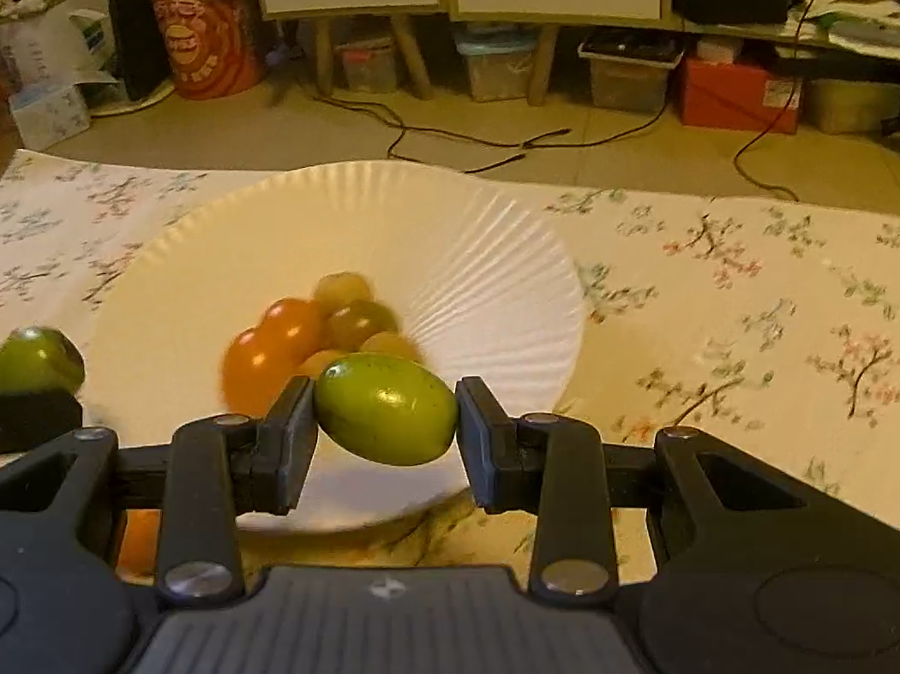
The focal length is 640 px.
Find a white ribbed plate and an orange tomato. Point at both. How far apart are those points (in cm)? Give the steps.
White ribbed plate: at (477, 277), depth ≈ 28.8 cm
Orange tomato: at (297, 320), depth ≈ 26.3 cm
Difference across the image ≈ 8.0 cm
Depth difference = 28.8 - 26.3 = 2.5 cm
Total distance = √(difference across the image² + depth difference²) = √(8.0² + 2.5²) = 8.4 cm
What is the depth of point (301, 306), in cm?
27.5
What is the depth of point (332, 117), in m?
1.256
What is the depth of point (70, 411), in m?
0.163
